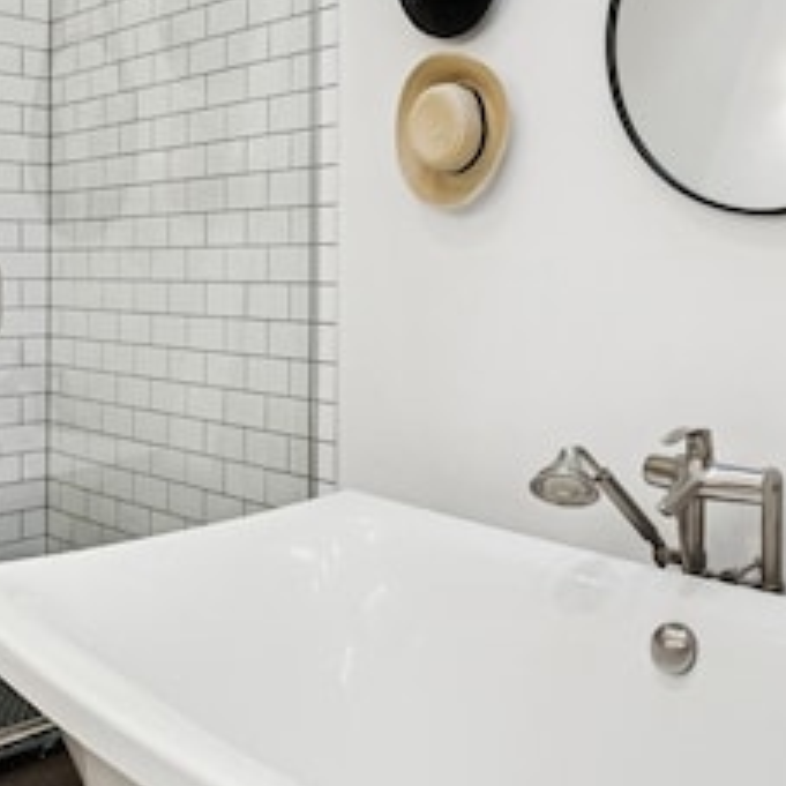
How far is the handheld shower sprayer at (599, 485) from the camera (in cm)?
155.2
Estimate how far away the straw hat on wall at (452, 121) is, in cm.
208.2
